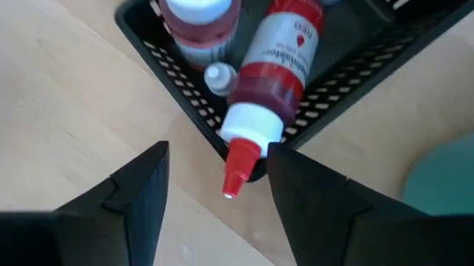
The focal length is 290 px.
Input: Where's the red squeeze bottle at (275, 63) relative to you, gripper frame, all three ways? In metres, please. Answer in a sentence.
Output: That's 0.029 meters to the right, 0.025 meters up and 0.043 meters forward.
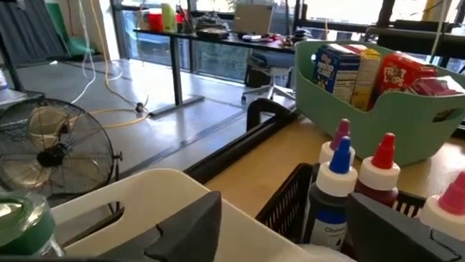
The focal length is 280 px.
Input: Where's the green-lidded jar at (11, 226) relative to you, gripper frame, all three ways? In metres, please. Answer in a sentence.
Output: That's 0.115 meters to the left, 0.013 meters down and 0.003 meters forward.
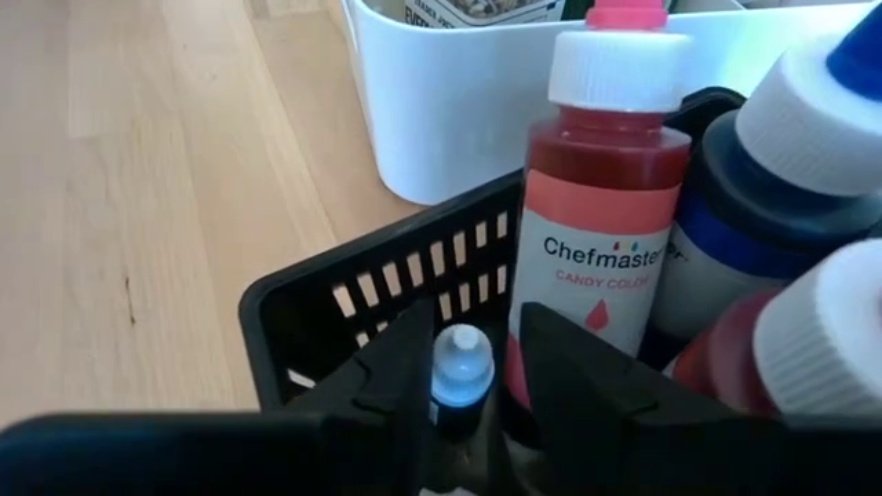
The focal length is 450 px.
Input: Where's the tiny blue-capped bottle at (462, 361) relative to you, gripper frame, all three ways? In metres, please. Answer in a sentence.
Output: That's 0.005 meters to the left, 0.008 meters down and 0.006 meters back.
